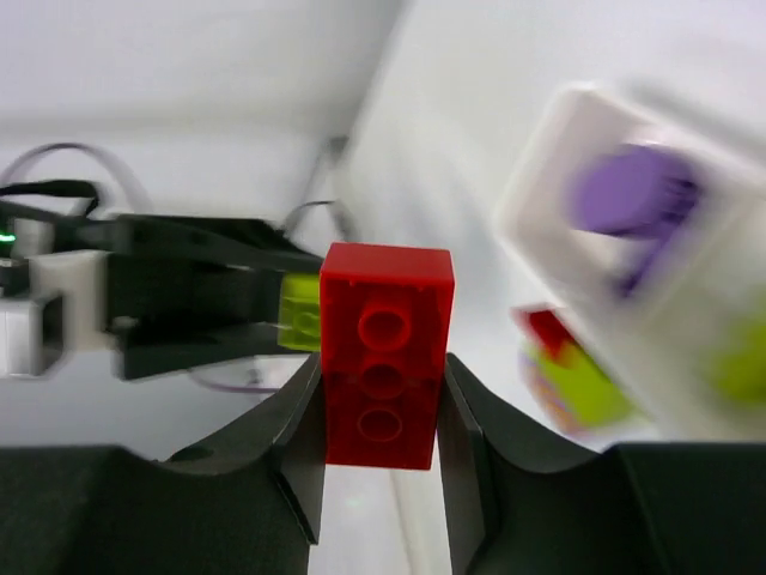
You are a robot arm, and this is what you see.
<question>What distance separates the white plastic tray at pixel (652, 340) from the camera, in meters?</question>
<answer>Close to 0.248 m.</answer>
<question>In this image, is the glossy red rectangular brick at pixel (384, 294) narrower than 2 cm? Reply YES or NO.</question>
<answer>NO</answer>
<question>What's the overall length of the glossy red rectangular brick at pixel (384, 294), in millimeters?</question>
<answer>61 mm, roughly.</answer>
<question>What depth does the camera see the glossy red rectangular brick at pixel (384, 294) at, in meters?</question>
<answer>0.111 m from the camera.</answer>
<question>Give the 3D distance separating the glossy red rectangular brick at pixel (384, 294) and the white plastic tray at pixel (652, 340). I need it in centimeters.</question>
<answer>They're about 19.7 cm apart.</answer>
